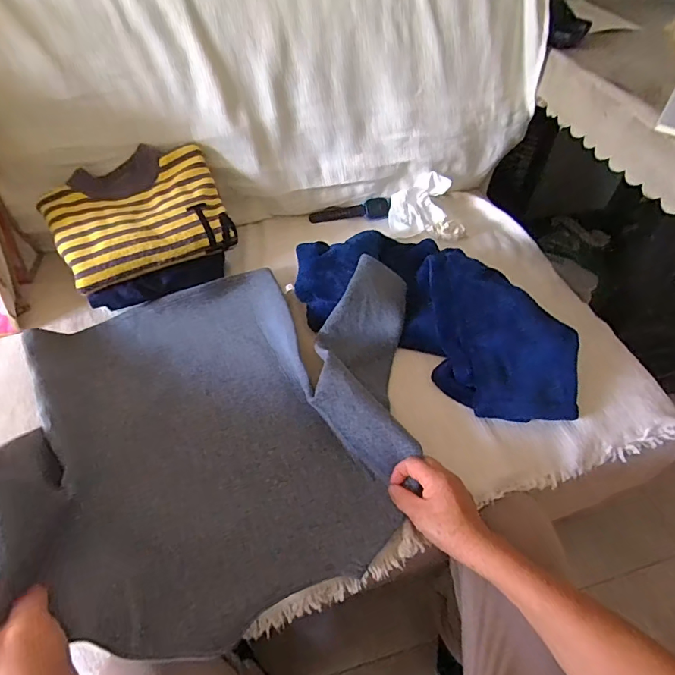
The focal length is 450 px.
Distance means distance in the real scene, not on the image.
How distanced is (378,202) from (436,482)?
0.588 metres

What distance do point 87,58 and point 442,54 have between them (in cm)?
53.7

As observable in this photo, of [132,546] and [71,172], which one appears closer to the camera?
[132,546]

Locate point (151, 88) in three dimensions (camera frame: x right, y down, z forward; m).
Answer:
(-0.277, -0.370, 0.670)

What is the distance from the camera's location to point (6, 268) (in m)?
0.676

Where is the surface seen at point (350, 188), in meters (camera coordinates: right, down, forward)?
(0.024, -0.285, 0.862)

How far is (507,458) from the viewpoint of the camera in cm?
57.3

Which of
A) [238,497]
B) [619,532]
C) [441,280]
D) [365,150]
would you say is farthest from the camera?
[619,532]

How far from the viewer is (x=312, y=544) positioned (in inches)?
19.43

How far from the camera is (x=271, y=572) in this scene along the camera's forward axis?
1.528 ft

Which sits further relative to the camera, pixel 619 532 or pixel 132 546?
pixel 619 532

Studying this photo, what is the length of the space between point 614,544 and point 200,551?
106.3cm

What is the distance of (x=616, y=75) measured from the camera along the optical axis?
29.39 inches

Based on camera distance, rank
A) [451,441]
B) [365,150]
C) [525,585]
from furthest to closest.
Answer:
1. [365,150]
2. [451,441]
3. [525,585]

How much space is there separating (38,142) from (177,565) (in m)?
0.629

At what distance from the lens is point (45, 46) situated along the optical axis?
23.84 inches

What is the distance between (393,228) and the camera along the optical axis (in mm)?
871

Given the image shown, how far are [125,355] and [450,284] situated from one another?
48.0 centimetres

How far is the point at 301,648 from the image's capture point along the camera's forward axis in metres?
0.761

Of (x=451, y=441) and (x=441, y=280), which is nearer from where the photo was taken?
(x=451, y=441)

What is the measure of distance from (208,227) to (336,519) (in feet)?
1.490

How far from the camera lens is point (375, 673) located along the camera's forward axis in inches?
29.62

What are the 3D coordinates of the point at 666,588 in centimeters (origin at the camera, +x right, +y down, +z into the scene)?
(62.6, 47.7, 85.9)
